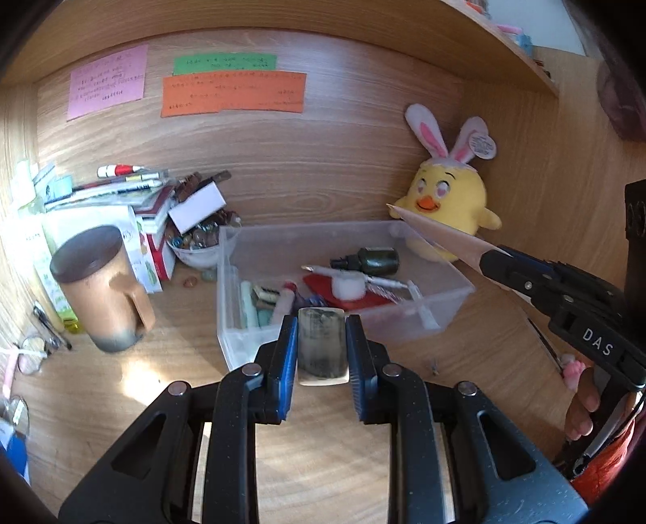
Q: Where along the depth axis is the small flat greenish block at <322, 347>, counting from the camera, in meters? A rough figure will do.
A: 0.12 m from the camera.
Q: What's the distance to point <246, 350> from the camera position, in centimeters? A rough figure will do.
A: Close to 17 cm.
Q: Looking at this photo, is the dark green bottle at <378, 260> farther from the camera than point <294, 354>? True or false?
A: true
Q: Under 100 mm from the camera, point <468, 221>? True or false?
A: false
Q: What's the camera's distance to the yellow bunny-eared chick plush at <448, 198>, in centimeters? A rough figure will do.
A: Its depth is about 33 cm.
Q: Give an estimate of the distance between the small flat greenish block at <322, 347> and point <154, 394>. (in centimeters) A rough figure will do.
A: Roughly 19 cm.
